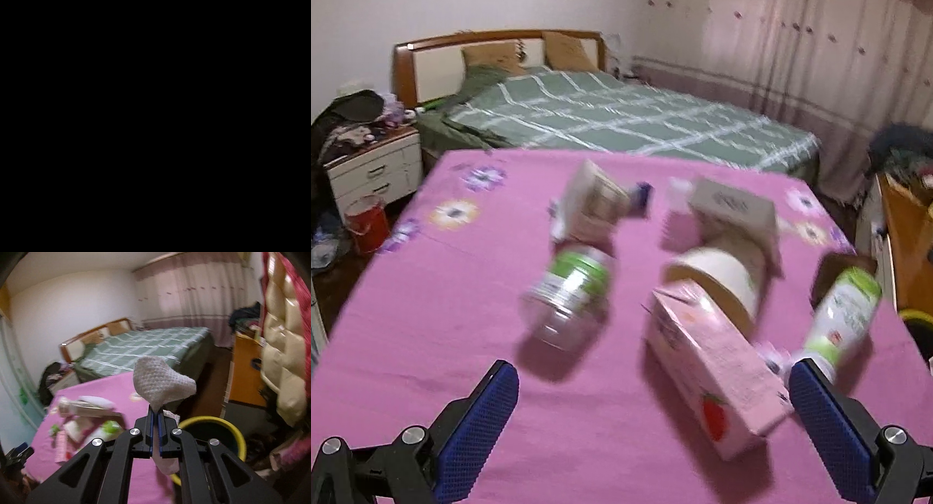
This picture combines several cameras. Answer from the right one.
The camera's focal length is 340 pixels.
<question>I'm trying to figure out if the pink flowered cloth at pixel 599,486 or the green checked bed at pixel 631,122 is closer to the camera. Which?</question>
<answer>pink flowered cloth</answer>
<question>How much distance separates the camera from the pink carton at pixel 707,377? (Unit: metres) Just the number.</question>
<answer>0.184</answer>
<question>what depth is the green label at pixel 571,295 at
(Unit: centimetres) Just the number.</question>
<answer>22.3</answer>
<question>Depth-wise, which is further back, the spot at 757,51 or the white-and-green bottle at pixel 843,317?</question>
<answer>spot at 757,51</answer>
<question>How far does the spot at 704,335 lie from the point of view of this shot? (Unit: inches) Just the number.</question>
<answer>8.0</answer>
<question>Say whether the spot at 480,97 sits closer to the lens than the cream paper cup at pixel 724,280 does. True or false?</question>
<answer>False.</answer>
